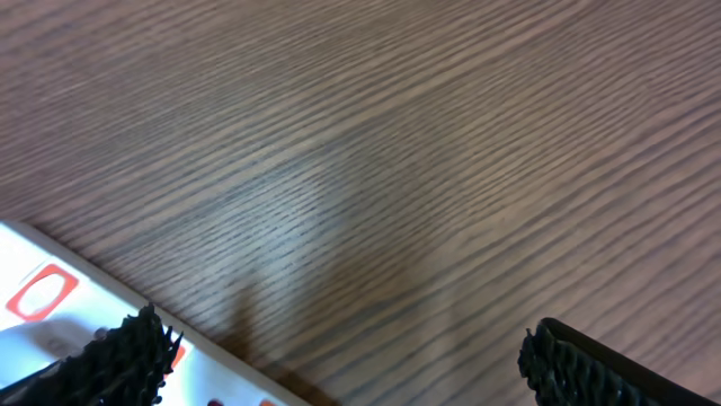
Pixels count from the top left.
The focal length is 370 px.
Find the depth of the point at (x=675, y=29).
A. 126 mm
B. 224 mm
B
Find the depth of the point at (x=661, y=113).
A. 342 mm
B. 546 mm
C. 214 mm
C
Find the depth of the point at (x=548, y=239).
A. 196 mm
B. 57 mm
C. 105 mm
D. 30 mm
A
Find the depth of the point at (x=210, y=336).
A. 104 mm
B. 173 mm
B
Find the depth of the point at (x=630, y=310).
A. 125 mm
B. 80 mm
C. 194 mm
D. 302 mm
C
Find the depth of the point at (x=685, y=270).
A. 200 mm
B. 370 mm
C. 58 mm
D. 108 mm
A
